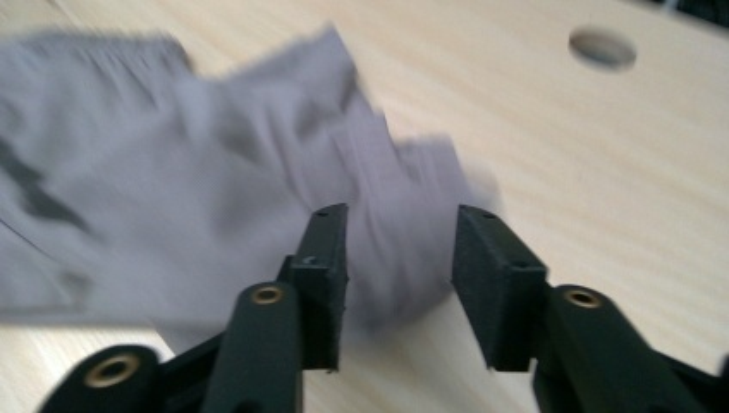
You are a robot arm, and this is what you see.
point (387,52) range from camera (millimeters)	276
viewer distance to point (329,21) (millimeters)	296
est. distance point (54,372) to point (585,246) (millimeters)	252
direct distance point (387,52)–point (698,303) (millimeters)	235
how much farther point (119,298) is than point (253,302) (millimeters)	104
